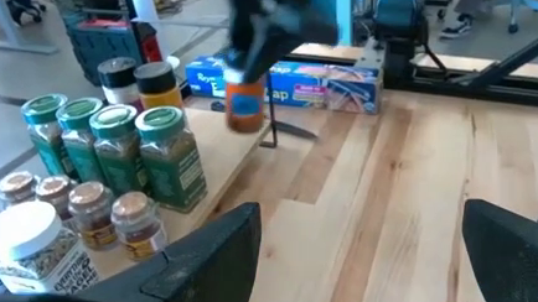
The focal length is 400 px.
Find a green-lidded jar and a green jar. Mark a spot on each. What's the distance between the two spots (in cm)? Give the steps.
Green-lidded jar: pixel (167, 149), depth ≈ 38.5 cm
Green jar: pixel (113, 130), depth ≈ 38.1 cm
Gap across the image ≈ 5.4 cm
Depth gap = 38.5 − 38.1 = 0.4 cm
Straight-line distance = √(gap across the image² + depth gap²) = √(5.4² + 0.4²) = 5.4 cm
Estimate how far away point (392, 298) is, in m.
0.392
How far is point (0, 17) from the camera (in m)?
3.364
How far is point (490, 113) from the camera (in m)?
0.679
